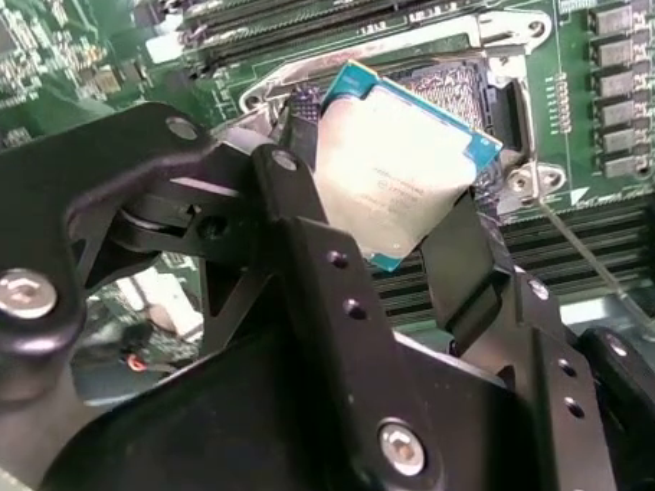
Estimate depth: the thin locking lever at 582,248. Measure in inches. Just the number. 8.3
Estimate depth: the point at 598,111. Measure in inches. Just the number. 7.3
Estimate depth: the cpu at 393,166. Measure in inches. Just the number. 5.7
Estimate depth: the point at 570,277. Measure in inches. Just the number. 8.9
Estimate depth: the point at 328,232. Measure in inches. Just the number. 3.6
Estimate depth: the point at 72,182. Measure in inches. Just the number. 3.1
